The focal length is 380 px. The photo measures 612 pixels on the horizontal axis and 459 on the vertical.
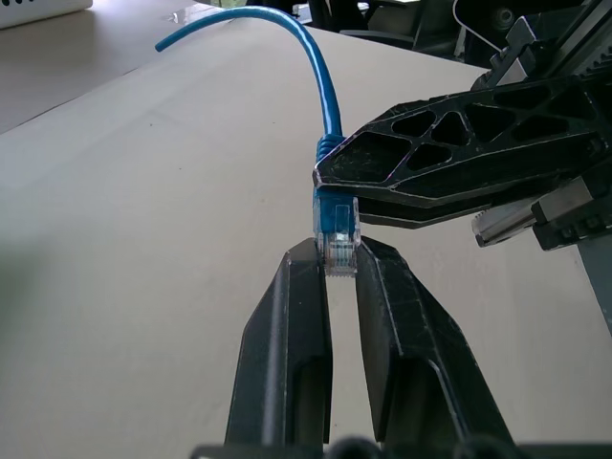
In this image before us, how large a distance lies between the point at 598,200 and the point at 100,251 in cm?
20.6

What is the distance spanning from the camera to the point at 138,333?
162 mm

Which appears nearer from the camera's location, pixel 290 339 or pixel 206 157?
pixel 290 339

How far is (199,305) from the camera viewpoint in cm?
17.6

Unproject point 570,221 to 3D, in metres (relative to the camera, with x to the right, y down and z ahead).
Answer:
(0.069, -0.003, 0.098)

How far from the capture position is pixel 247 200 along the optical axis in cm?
23.7

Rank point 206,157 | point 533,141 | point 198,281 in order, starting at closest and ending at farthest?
point 533,141 → point 198,281 → point 206,157

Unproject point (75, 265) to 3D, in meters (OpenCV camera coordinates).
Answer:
(-0.115, 0.017, 0.184)

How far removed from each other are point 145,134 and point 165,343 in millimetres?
184

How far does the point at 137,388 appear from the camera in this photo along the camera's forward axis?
0.473 ft

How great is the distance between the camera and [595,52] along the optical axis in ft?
0.338

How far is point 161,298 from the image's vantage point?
0.176 metres

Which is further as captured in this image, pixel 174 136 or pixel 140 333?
pixel 174 136

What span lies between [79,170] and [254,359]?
23.4 cm

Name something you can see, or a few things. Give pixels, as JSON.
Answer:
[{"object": "blue cable", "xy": [330, 206]}]

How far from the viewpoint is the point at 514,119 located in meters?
0.094

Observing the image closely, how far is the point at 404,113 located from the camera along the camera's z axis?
96 mm

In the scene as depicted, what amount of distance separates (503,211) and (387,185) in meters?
0.043
